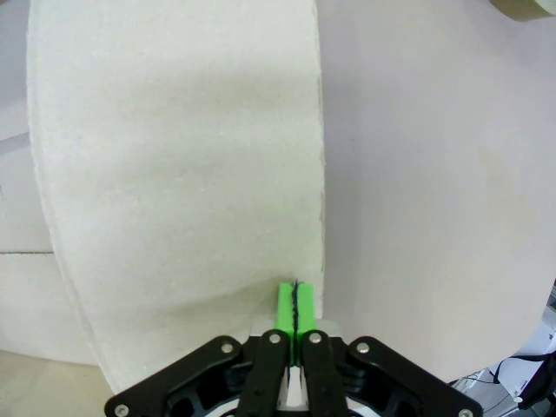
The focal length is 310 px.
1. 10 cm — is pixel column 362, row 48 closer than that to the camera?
no
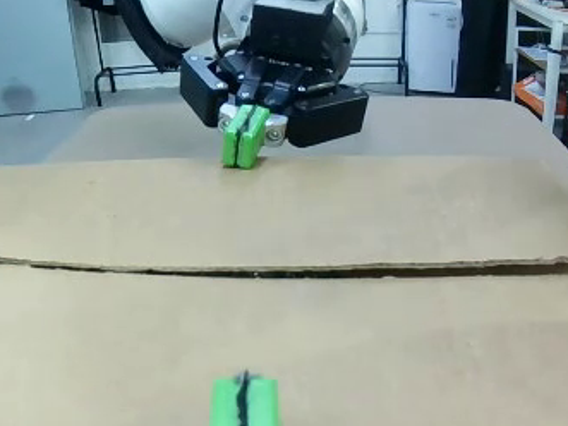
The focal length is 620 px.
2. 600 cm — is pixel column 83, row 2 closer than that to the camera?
yes
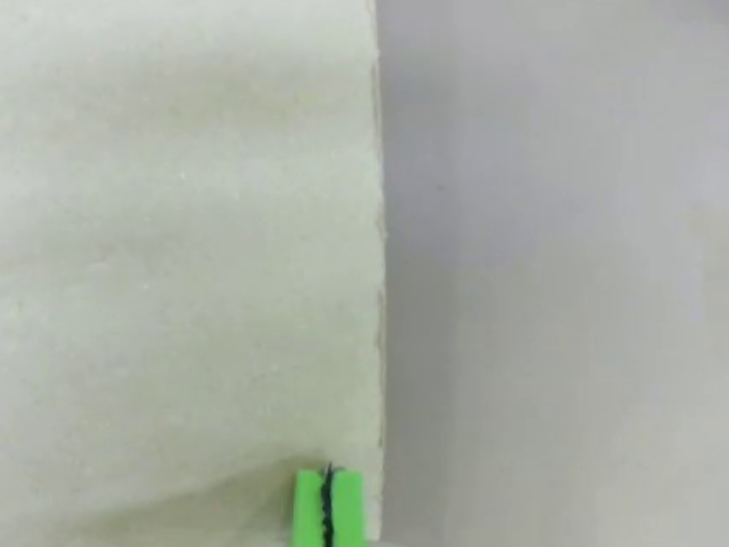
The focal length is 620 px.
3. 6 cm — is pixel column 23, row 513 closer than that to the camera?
no
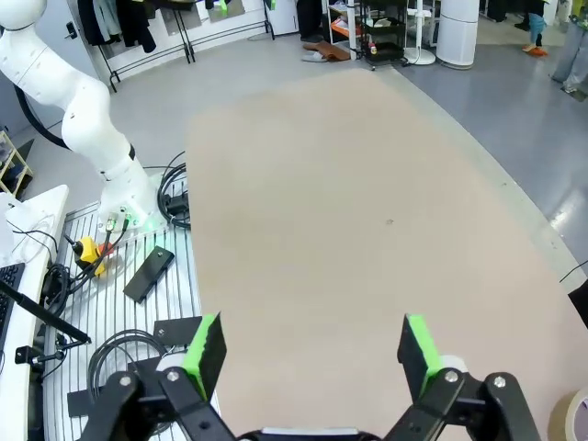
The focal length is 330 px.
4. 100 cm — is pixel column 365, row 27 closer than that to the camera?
no
